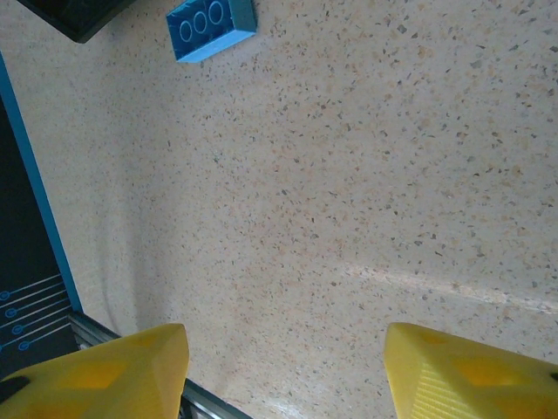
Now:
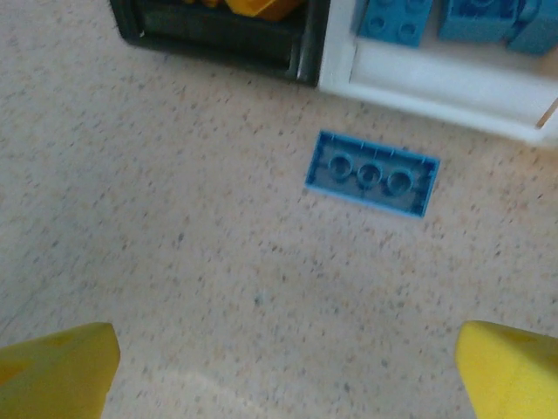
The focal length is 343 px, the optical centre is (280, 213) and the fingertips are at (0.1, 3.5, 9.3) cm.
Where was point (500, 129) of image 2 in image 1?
out of view
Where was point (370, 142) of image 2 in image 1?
[186, 0]
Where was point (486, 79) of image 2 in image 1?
out of view
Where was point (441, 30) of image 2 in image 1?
out of view
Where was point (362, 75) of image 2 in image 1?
out of view
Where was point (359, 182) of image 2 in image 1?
[200, 33]
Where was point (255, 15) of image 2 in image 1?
out of view
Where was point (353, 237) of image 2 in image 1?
[238, 77]
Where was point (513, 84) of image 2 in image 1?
out of view
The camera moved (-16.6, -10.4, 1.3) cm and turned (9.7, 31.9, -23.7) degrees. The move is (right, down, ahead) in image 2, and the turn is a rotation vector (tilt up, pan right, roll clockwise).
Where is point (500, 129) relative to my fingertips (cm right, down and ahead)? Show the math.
Same point in image 1: out of view, so can't triangulate
Depth by eye: about 16.1 cm
Right of the camera: about 10.5 cm
Down from the camera: about -4.0 cm
From the fingertips = (right, down, depth) - fingertips = (10.5, -4.0, 16.1) - (0.1, 3.5, 9.3) = (10.4, -7.5, 6.8) cm
Between the fingers? no
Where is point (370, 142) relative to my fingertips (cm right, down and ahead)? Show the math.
Same point in image 1: (186, 0)
Lens distortion: small
With the camera's turn undone = (186, 0) rotated by (-9.7, -31.9, 23.7) degrees = (65, -36)
Shift in x = 65 - 370 = -305 px
Pixels from centre = 65 - 280 = -215 px
Depth = (focal length * move right - pixels from centre * move ahead) / shift = (343 * (-16.6) - (-215) * 1.3) / (-305) = (-5693.8 - (-279.5)) / (-305) = -5414.3 / (-305) = 17.8 cm
Right of the camera = (x - centre x) * depth / focal length = (370 - 280) * 17.8 / 343 = 4.7 cm
Down from the camera = (y - centre y) * depth / focal length = (142 - 213) * 17.8 / 343 = -3.7 cm
From the fingertips = (right, down, depth) - fingertips = (4.7, -3.7, 17.8) - (0.1, 3.5, 9.3) = (4.6, -7.2, 8.5) cm
Between the fingers? no
